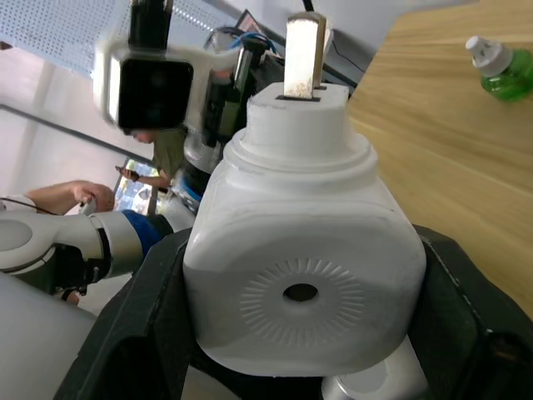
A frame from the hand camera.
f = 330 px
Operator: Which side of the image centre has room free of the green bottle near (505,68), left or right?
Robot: Left.
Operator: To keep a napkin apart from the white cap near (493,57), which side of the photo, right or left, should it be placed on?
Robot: Left.
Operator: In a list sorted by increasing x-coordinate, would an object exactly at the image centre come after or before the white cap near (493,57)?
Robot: Before.
